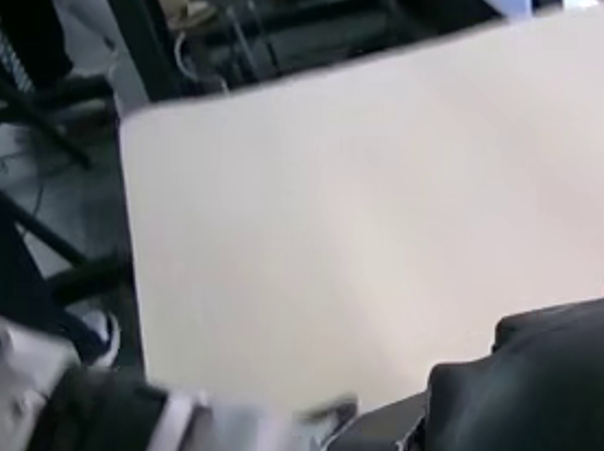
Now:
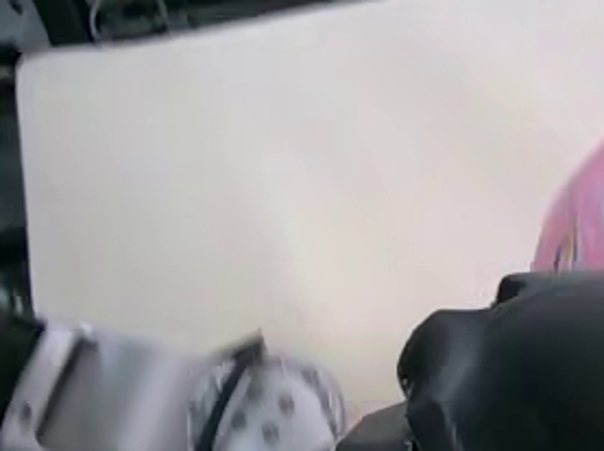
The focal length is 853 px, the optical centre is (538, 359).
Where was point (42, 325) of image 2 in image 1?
[165, 395]
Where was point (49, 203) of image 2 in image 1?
[154, 257]
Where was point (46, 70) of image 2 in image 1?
[148, 124]
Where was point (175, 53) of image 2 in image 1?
[264, 103]
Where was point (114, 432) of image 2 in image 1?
out of view
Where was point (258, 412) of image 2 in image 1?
out of view
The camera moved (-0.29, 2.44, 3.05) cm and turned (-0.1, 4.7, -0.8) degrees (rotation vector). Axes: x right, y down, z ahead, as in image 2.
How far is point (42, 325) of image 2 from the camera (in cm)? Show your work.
Same point in image 1: (165, 395)
Lens distortion: too large to triangulate
Depth by eye ≈ 29.3 cm
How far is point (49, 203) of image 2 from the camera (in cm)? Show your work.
Same point in image 1: (154, 257)
Lens distortion: too large to triangulate
Depth by eye ≈ 55.5 cm
